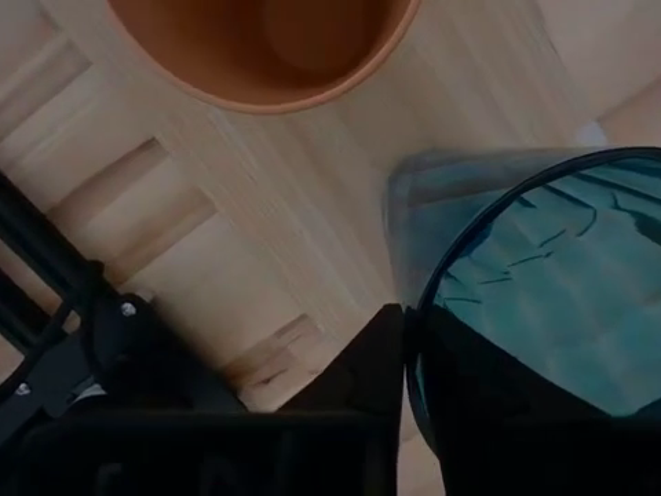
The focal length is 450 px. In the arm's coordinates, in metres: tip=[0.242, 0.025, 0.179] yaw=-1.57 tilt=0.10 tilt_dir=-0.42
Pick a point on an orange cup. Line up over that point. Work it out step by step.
Orange cup: pixel (333, 35)
Going straight down, the gripper lands at: (380, 218)
Offset right in the picture ≈ -0.024 m
Offset up in the picture ≈ 0.095 m
Picture right, in the arm's axes = (cos(yaw), sin(yaw)) = (cos(-1.57), sin(-1.57)) = (0.001, -1.000)
Picture up, in the arm's axes = (-sin(yaw), cos(yaw)) = (1.000, 0.001)
Move = offset right · picture right + offset up · picture up = -0.024 · (0.001, -1.000) + 0.095 · (1.000, 0.001) = (0.095, 0.024) m
Target = tip + move = (0.242, 0.025) + (0.095, 0.024) = (0.337, 0.049) m
Distance to move = √(0.095² + 0.024²) = 0.098 m
Lined up before the move (within 0.02 m)? 0.098 ≥ 0.02, so no
